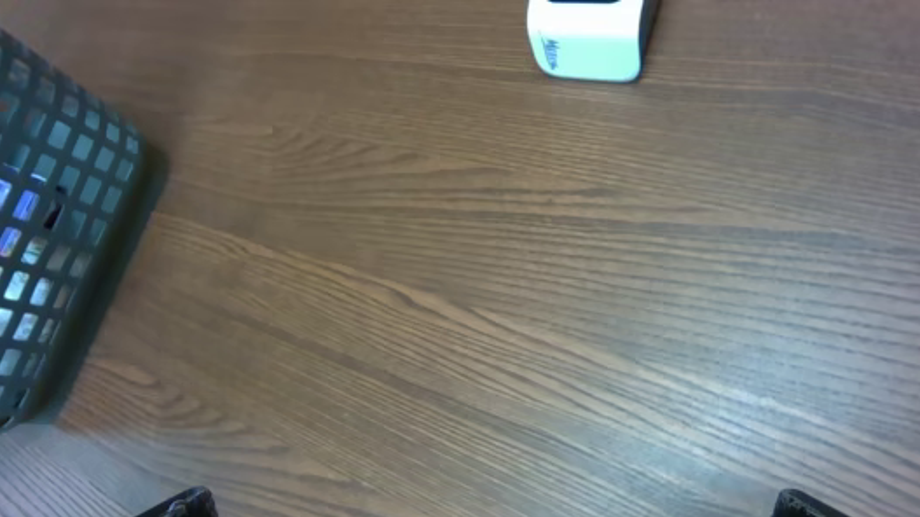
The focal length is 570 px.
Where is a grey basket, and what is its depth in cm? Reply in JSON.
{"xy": [44, 156], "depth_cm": 50.3}
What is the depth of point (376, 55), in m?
0.566
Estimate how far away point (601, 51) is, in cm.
43.2
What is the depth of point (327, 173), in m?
0.549
